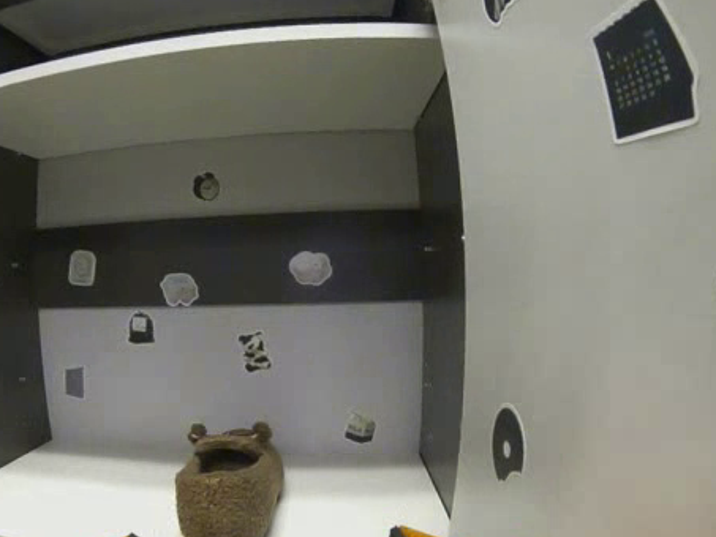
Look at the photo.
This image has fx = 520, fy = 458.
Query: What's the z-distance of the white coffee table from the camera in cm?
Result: not in this picture
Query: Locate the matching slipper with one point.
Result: column 228, row 490
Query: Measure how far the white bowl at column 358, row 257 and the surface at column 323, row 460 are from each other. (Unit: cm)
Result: not in view
